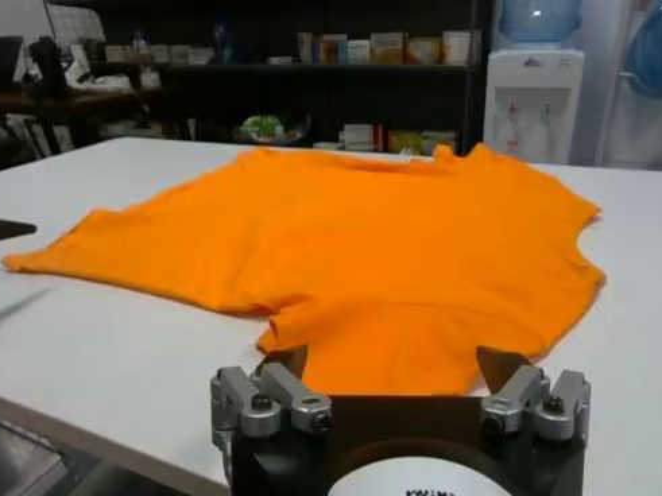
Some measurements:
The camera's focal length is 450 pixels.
Looking at this photo, what's the depth of the spot at pixel 170,374?
Answer: 311 mm
Is the spot at pixel 647,299 more remote from the camera than the spot at pixel 154,39? Write 1 for yes and 0 for no.
Answer: 0
I'd like the distance from the camera to the spot at pixel 178,322.
Answer: 365 mm
Taking 1000 mm as the threshold, is the spot at pixel 480,204 beyond it from the camera? Write 1 for yes and 0 for no.
Answer: 0
Is the spot at pixel 655,100 nearer to the camera than the spot at pixel 26,86, or the other way round?
Answer: the spot at pixel 655,100
